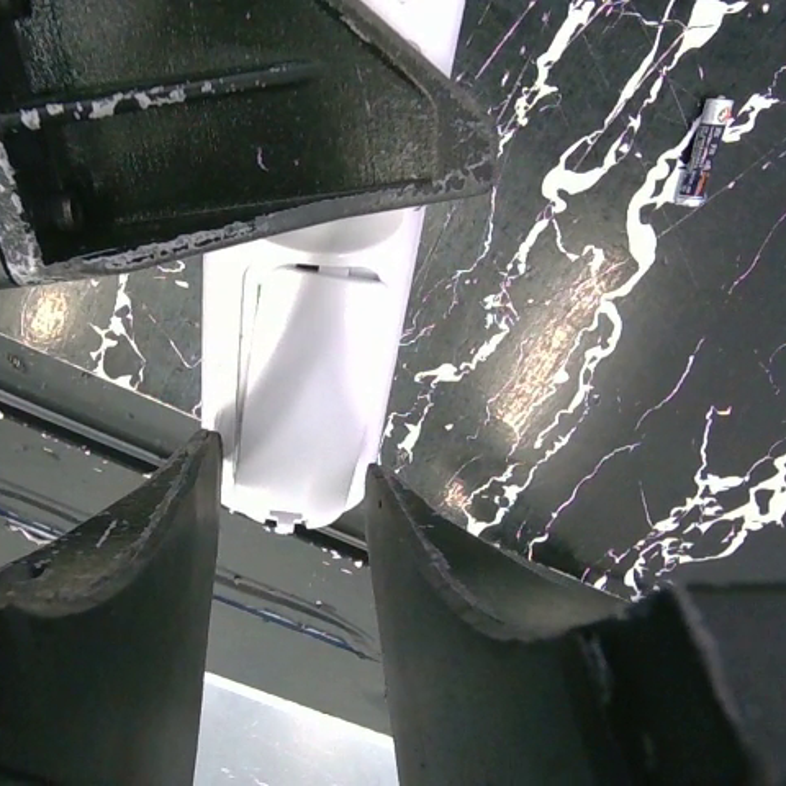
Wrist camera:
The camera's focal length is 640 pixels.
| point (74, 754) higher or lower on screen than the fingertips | Lower. |
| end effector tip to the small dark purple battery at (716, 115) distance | 243 mm. |
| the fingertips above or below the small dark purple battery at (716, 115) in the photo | Below. |
